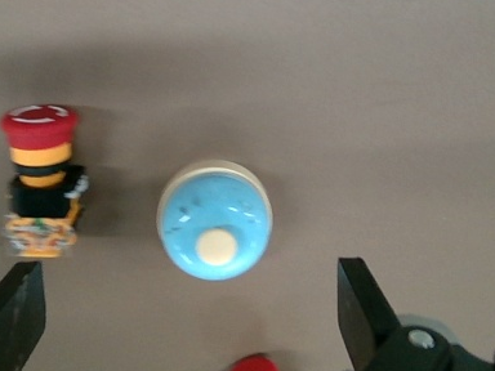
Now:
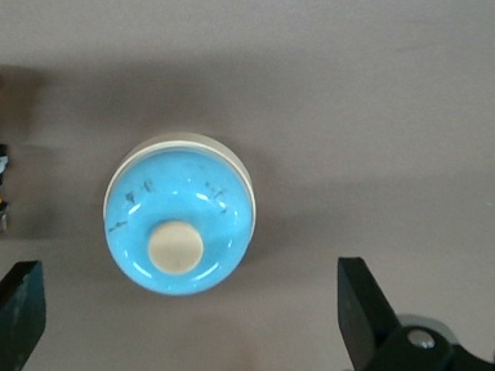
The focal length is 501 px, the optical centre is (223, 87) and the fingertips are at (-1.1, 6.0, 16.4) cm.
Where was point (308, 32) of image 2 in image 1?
[314, 88]
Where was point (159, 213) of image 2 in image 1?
[205, 222]
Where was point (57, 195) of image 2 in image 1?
[122, 203]
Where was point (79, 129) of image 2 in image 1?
[140, 154]
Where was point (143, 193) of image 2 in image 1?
[193, 207]
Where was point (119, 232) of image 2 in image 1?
[174, 234]
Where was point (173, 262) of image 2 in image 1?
[214, 257]
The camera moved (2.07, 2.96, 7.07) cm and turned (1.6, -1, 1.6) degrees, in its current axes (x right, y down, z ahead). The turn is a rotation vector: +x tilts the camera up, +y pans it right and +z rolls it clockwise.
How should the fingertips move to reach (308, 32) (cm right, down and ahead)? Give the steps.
Same point in image 1: (314, 88)
Lens distortion: small
Corrected for the turn = (314, 88) rotated by (-1.6, 1, -1.6) degrees = (323, 99)
Parallax in y = 99 − 32 = 67 px
Pixels from centre = 99 − 87 = 12 px
Depth = (focal length × move down − pixels from centre × move ahead) / parallax = (501 × 2.96 − 12 × 7.07) / 67 = (1482.96 − 84.84) / 67 = 1398.12 / 67 = 20.9 cm
Right of the camera = (x − centre x) × depth / focal length = (308 − 223) × 20.9 / 501 = 3.5 cm
Down from the camera = (y − centre y) × depth / focal length = (32 − 87) × 20.9 / 501 = -2.3 cm
Offset = (right, down, depth) − fingertips = (3.5, -2.3, 20.9) − (-1.1, 6.0, 16.4) = (4.6, -8.3, 4.5) cm
Between the fingers? no
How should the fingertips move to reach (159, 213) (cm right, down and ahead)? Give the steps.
Same point in image 1: (205, 222)
Lens distortion: small
Corrected for the turn = (205, 222) rotated by (-1.6, 1, -1.6) degrees = (218, 237)
Parallax in x = 218 − 159 = 59 px
Pixels from centre = 218 − 223 = -5 px
Depth = (focal length × move right − pixels from centre × move ahead) / parallax = (501 × 2.07 − (-5) × 7.07) / 59 = (1037.07 − (-35.35)) / 59 = 1072.42 / 59 = 18.2 cm
Right of the camera = (x − centre x) × depth / focal length = (159 − 223) × 18.2 / 501 = -2.3 cm
Down from the camera = (y − centre y) × depth / focal length = (213 − 87) × 18.2 / 501 = 4.6 cm
Offset = (right, down, depth) − fingertips = (-2.3, 4.6, 18.2) − (-1.1, 6.0, 16.4) = (-1.2, -1.4, 1.8) cm
Between the fingers? no
